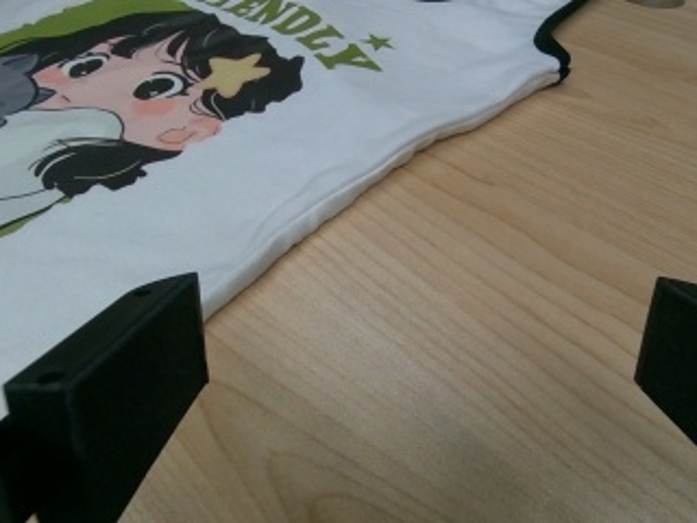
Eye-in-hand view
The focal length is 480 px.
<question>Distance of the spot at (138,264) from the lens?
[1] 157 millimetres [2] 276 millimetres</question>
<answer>[1] 157 millimetres</answer>
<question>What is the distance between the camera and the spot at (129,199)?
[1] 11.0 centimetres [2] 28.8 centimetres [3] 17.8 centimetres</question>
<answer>[3] 17.8 centimetres</answer>
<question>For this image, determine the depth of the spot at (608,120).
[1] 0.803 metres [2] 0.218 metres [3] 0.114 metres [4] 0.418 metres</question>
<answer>[2] 0.218 metres</answer>
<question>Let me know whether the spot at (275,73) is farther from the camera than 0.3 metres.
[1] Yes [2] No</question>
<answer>[2] No</answer>
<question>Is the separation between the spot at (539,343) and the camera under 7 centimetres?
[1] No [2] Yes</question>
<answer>[1] No</answer>
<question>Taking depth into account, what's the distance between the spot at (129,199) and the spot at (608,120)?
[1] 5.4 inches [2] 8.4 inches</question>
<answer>[2] 8.4 inches</answer>
